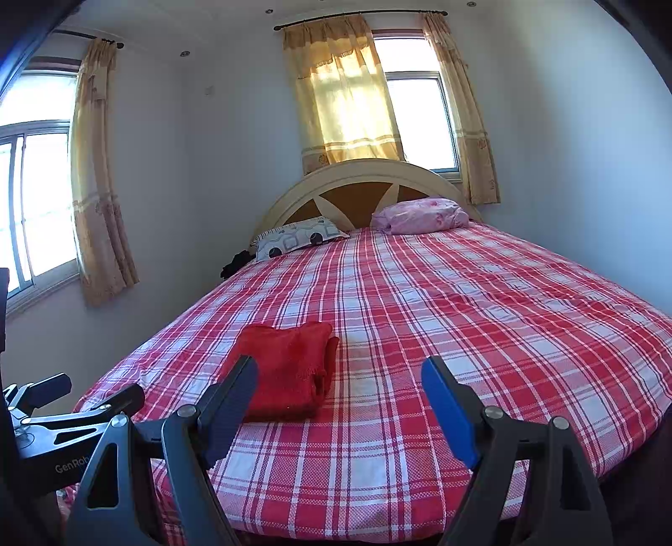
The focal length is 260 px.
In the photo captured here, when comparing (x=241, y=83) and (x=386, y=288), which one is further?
(x=241, y=83)

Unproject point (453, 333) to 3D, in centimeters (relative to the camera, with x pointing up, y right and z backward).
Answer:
(-8.9, 22.9, -47.3)

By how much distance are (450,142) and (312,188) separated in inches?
48.27

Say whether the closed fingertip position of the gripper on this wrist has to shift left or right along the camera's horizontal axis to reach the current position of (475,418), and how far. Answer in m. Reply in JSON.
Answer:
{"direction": "right", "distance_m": 0.047}

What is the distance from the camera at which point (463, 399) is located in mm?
85

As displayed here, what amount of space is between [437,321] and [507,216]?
1870 millimetres

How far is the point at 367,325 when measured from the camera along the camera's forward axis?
1.926 ft

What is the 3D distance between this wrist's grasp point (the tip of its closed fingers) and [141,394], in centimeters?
14.3

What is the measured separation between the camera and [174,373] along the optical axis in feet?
1.603

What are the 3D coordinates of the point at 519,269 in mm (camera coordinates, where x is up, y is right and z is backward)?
(63, 591, -694)

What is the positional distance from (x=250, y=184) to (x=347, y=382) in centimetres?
202.5

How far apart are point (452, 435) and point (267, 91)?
8.118 feet

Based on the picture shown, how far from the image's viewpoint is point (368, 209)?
75.37 inches

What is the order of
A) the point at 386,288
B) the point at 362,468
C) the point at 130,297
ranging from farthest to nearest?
the point at 130,297 > the point at 386,288 > the point at 362,468

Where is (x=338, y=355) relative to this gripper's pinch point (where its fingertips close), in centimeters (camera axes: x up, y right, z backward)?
(-9.5, -0.2, -36.5)

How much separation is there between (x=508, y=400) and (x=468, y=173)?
1912 millimetres

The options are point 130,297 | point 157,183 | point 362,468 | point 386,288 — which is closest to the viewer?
point 362,468

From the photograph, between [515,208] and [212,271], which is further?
[212,271]

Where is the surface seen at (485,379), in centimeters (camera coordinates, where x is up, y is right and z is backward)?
(-13.7, 22.0, -32.5)

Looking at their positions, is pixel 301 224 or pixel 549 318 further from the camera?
pixel 301 224

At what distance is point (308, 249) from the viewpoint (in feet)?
5.130

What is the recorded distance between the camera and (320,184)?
1.880 m

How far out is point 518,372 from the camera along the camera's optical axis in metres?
0.312

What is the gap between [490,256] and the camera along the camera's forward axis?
0.880 meters

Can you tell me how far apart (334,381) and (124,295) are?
1515mm

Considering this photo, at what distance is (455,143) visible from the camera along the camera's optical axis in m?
1.680

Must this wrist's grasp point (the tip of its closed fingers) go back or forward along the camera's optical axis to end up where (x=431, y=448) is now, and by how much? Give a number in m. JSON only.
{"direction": "forward", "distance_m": 0.123}
